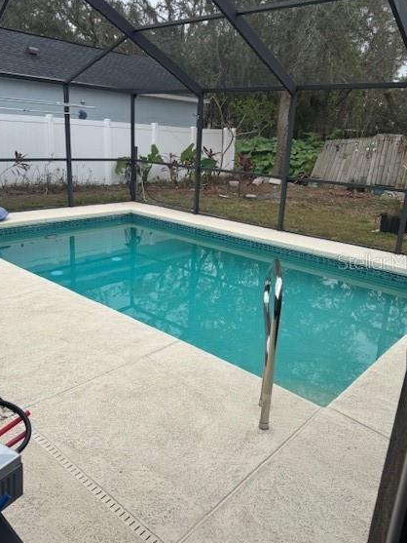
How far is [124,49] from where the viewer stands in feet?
23.5

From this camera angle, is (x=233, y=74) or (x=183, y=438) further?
(x=233, y=74)

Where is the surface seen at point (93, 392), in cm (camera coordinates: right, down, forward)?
(-66, 72, 265)

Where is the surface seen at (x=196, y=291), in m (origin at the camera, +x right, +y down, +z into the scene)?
(-0.09, 0.26, 5.64)

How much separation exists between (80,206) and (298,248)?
4.74 meters

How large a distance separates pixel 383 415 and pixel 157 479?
1380mm

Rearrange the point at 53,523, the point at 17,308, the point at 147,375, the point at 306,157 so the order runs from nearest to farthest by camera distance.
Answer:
the point at 53,523, the point at 147,375, the point at 17,308, the point at 306,157

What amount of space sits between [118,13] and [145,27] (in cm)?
40

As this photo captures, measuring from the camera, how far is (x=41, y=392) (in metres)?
2.62

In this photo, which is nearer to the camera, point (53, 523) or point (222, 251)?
point (53, 523)

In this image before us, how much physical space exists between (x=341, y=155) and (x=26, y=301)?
30.1ft

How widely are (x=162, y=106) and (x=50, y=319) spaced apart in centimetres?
1063

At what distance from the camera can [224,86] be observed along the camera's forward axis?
23.8 feet

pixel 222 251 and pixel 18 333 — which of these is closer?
pixel 18 333

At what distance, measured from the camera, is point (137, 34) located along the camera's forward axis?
6.31 m

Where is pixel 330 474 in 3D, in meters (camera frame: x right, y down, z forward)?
(0.60, 0.95, 2.10)

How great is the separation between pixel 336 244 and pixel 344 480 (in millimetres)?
5138

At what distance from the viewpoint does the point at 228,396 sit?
2.69 metres

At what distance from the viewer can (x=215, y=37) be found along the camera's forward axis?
6.00m

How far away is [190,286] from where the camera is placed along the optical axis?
5.86 m

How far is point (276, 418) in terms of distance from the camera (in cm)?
250

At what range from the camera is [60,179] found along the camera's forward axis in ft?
34.6

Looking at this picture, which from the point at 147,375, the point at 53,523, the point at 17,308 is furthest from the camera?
the point at 17,308
